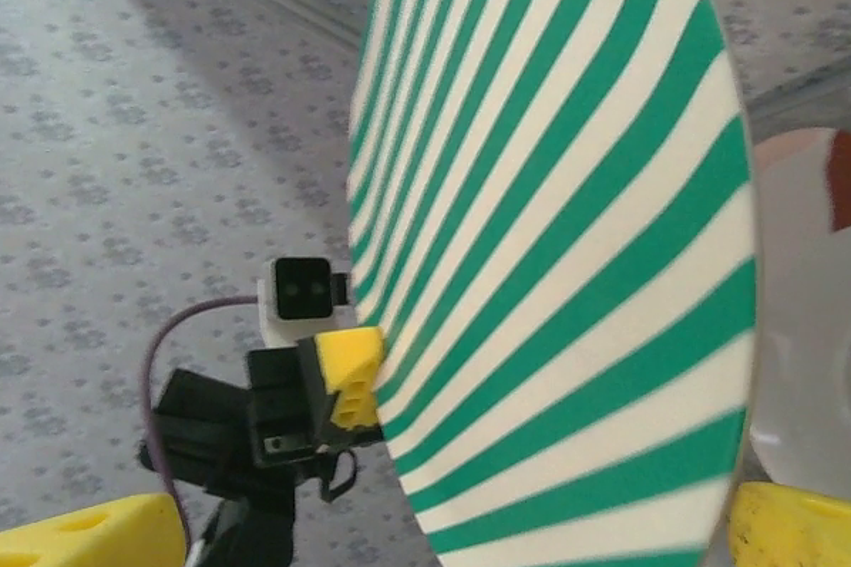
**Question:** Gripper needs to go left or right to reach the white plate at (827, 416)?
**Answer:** right

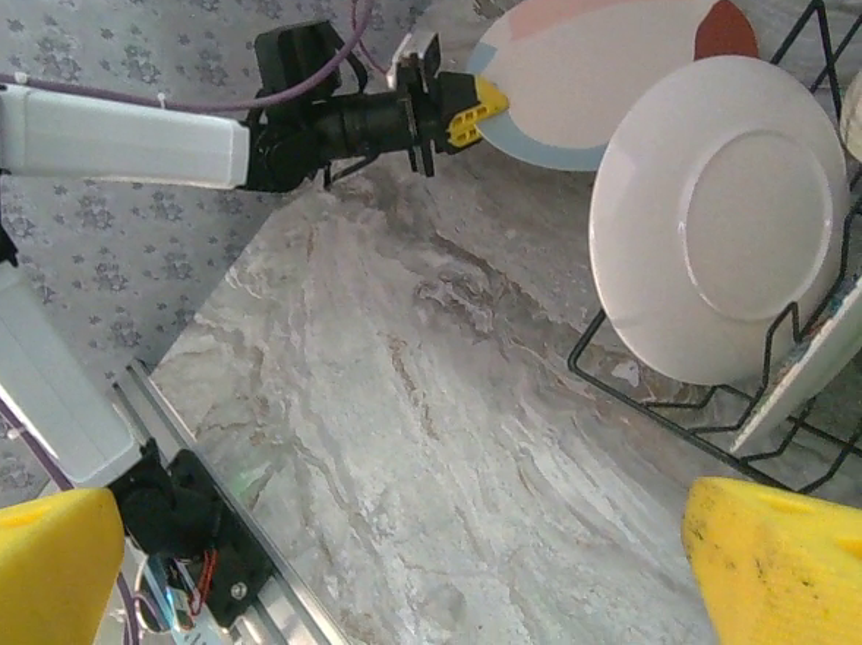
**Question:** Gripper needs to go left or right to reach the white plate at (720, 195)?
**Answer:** right

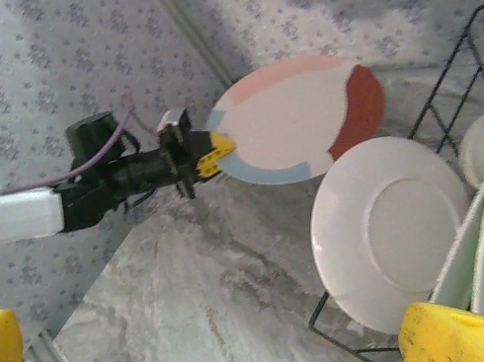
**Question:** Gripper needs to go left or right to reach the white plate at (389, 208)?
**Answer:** right

